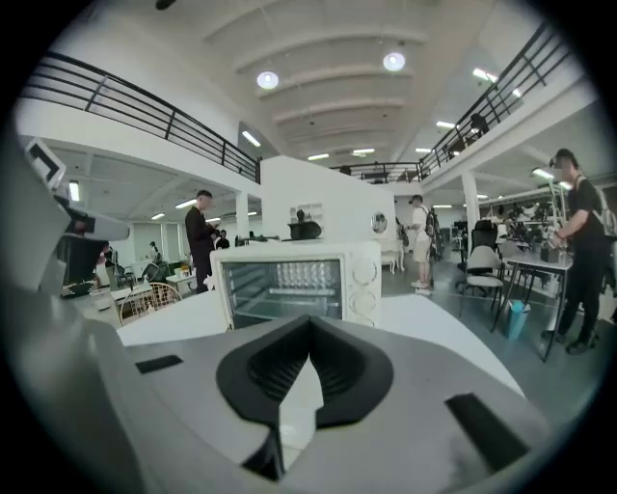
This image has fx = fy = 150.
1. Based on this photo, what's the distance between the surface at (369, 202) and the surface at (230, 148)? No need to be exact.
The estimated distance from the surface at (230, 148) to the surface at (369, 202) is 14 ft.
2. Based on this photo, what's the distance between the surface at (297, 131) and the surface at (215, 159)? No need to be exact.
The estimated distance from the surface at (215, 159) to the surface at (297, 131) is 15 ft.
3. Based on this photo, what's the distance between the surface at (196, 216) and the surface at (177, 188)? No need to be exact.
The estimated distance from the surface at (177, 188) to the surface at (196, 216) is 10 ft.
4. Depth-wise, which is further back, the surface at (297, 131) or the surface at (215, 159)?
Between the surface at (297, 131) and the surface at (215, 159), the one lying at greater depth is the surface at (297, 131).
